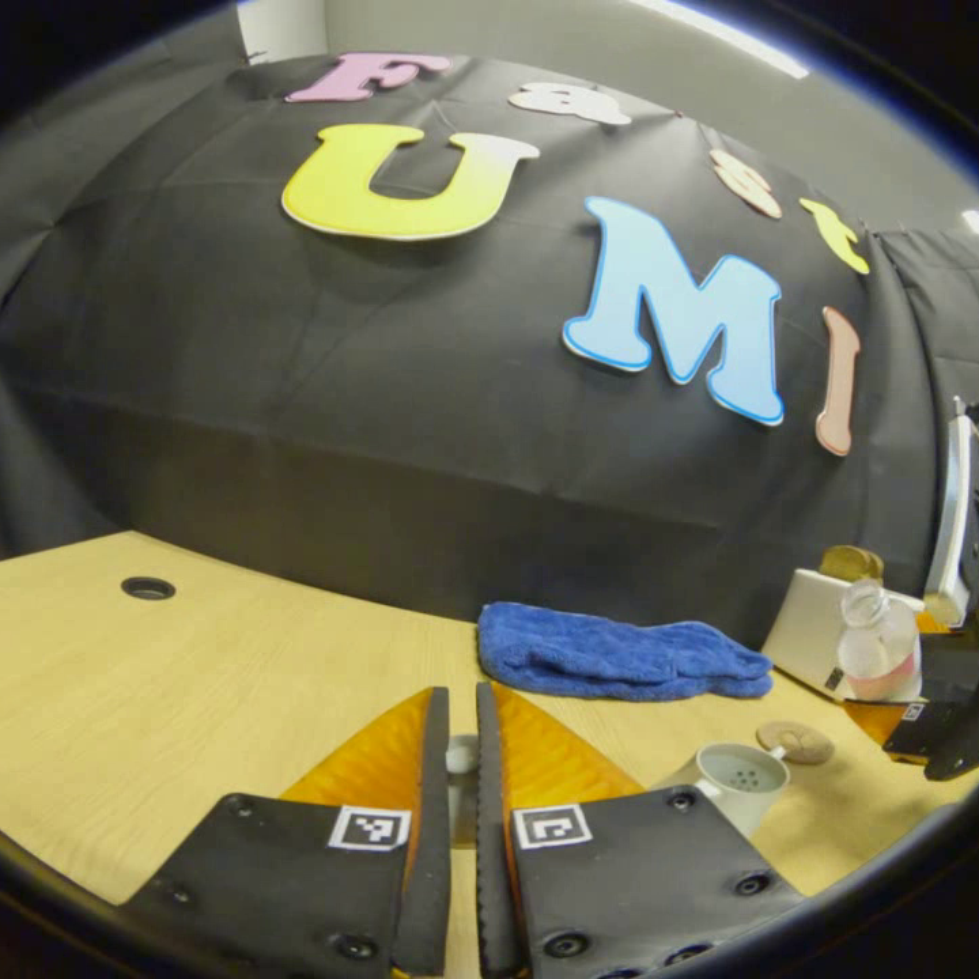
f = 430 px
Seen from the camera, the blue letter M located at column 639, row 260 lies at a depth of 50.5 cm.
